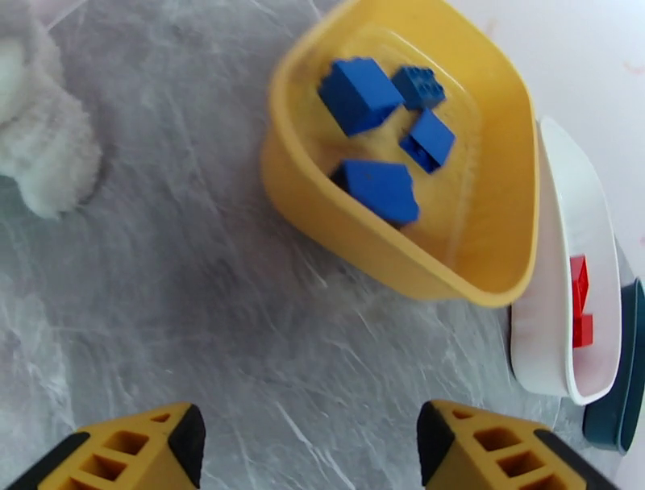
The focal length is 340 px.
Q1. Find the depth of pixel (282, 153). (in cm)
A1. The depth is 12.8 centimetres.

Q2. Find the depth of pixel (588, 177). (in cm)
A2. The depth is 26.6 centimetres.

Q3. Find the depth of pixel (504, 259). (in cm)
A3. The depth is 17.2 centimetres.

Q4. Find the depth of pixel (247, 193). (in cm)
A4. The depth is 17.4 centimetres.

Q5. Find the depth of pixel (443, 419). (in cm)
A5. The depth is 7.4 centimetres.

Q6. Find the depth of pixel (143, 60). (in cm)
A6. The depth is 16.7 centimetres.

